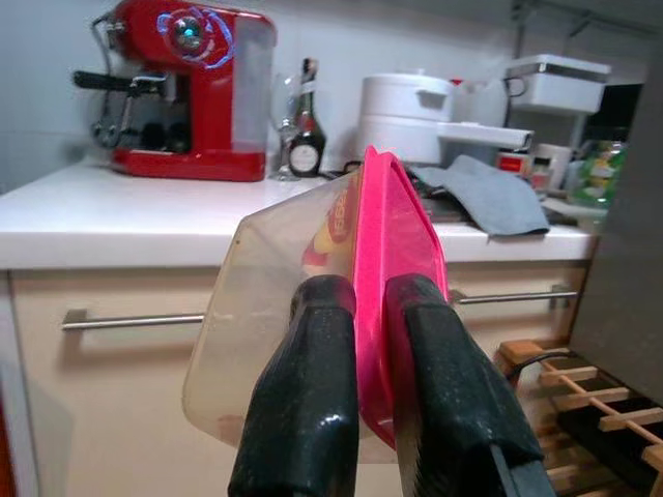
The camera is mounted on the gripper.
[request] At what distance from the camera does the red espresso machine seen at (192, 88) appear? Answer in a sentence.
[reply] The red espresso machine seen at (192, 88) has a depth from the camera of 67cm.
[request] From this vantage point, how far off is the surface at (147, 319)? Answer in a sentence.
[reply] The range from the camera to the surface at (147, 319) is 41cm.
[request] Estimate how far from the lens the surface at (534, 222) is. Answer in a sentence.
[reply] As far as I can tell, the surface at (534, 222) is 55cm from the camera.
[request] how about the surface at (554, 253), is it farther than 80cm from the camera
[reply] no
